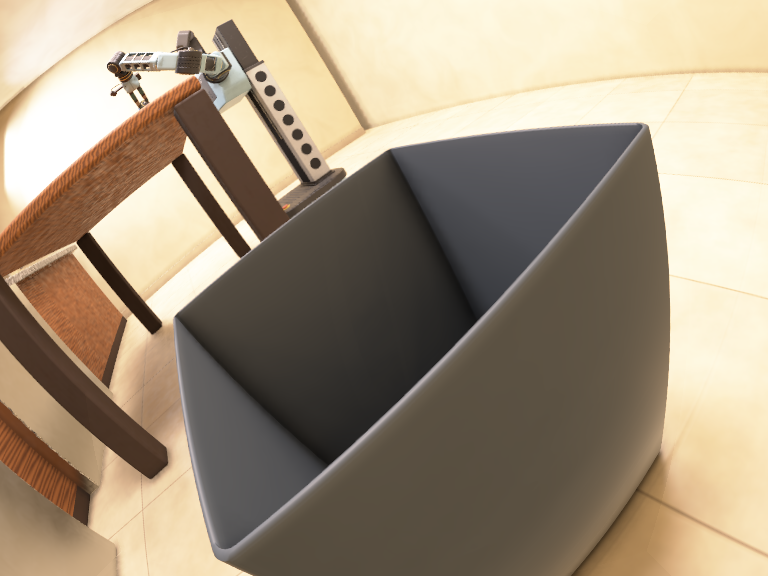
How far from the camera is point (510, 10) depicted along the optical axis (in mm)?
2006

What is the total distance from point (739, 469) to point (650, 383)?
0.287m

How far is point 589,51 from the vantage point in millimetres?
1824

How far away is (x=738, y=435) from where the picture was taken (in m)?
0.373

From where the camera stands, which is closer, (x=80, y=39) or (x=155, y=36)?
(x=80, y=39)

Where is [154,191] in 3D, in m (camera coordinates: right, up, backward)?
(-2.208, 0.928, -3.217)

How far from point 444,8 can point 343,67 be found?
1752 millimetres

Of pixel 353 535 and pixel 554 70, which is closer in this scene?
pixel 353 535

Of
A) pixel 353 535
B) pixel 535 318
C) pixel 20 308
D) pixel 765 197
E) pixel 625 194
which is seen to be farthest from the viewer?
pixel 20 308

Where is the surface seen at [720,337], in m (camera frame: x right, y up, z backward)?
(0.596, -0.088, -0.503)

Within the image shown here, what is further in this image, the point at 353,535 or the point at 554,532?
the point at 554,532

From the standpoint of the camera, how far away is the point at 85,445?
3.977ft

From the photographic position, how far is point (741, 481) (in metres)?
0.325

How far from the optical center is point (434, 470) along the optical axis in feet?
0.527

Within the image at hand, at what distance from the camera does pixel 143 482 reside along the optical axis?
100.5 centimetres

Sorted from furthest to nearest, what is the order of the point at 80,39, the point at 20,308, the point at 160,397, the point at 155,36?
1. the point at 155,36
2. the point at 80,39
3. the point at 160,397
4. the point at 20,308

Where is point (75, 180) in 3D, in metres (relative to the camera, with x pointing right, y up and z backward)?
(-0.792, 0.276, -0.752)

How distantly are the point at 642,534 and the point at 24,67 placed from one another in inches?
174.65

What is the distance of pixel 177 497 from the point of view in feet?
2.881

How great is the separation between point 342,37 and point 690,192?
3737 mm

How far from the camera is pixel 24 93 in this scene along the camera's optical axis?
87.83 inches

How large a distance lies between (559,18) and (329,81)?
2.740m

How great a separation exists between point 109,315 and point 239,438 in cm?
336.5
